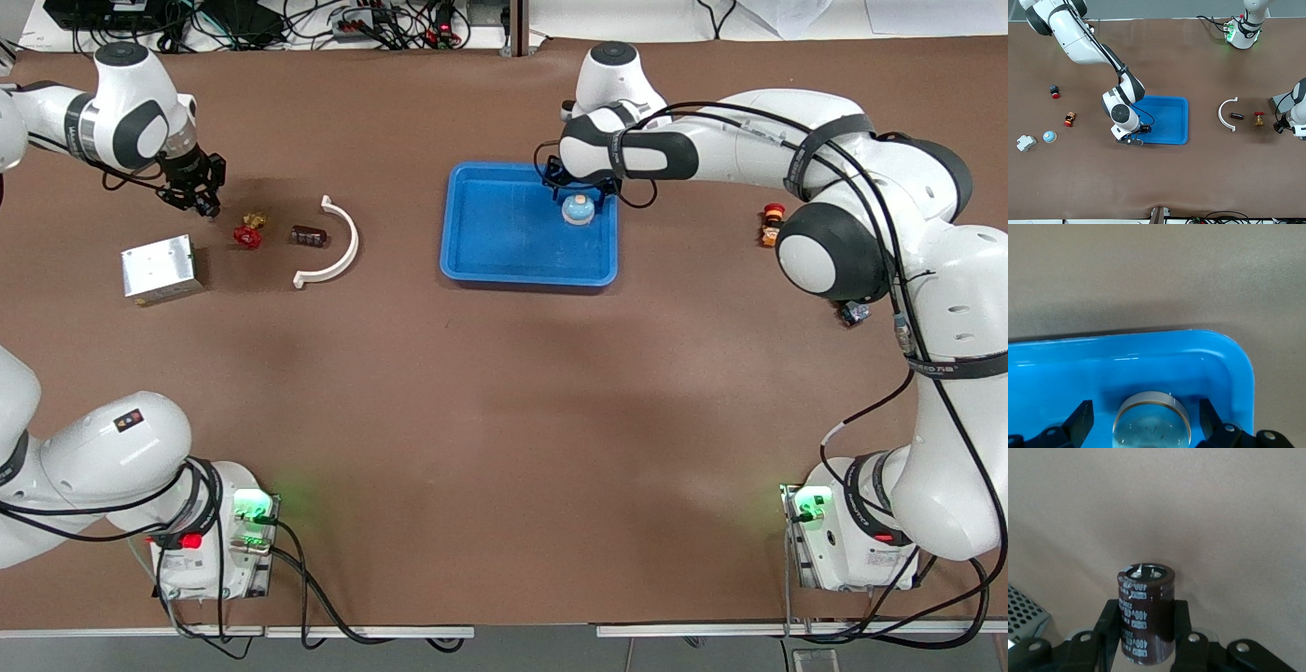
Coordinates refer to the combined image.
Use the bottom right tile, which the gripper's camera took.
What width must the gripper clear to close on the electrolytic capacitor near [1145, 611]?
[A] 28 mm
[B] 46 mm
[A]

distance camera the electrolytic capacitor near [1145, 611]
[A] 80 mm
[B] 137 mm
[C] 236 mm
[B]

